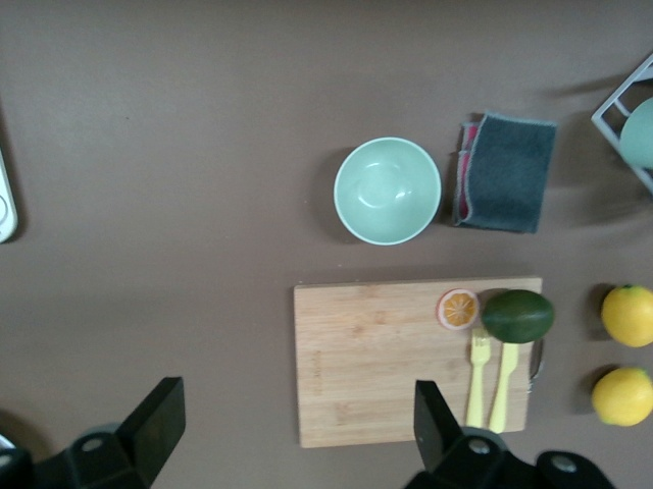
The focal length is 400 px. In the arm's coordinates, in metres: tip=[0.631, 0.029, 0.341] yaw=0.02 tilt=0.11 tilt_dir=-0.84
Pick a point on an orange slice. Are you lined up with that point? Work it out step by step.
Orange slice: pixel (456, 310)
Where the gripper would land: (298, 240)
Gap right in the picture ≈ 0.204 m
Gap up in the picture ≈ -0.097 m
Picture right, in the arm's axes = (cos(yaw), sin(yaw)) = (cos(0.02), sin(0.02)) = (1.000, 0.020)
Picture up, in the arm's axes = (-sin(yaw), cos(yaw)) = (-0.020, 1.000)
Move = gap right × picture right + gap up × picture up = 0.204 × (1.000, 0.020) + (-0.097) × (-0.020, 1.000) = (0.206, -0.093) m
Target = tip + move = (0.631, 0.029) + (0.206, -0.093) = (0.837, -0.064) m
Distance to move = √(0.206² + (-0.093)²) = 0.226 m
Lined up (within 0.02 m)? 0.226 ≥ 0.02, so no
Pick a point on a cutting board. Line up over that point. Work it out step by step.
Cutting board: pixel (368, 338)
Where the gripper would land: (298, 240)
Gap right in the picture ≈ 0.089 m
Gap up in the picture ≈ -0.134 m
Picture right, in the arm's axes = (cos(yaw), sin(yaw)) = (cos(0.02), sin(0.02)) = (1.000, 0.020)
Picture up, in the arm's axes = (-sin(yaw), cos(yaw)) = (-0.020, 1.000)
Move = gap right × picture right + gap up × picture up = 0.089 × (1.000, 0.020) + (-0.134) × (-0.020, 1.000) = (0.092, -0.132) m
Target = tip + move = (0.631, 0.029) + (0.092, -0.132) = (0.723, -0.103) m
Distance to move = √(0.092² + (-0.132)²) = 0.161 m
Lined up before the move (within 0.02 m)? 0.161 ≥ 0.02, so no
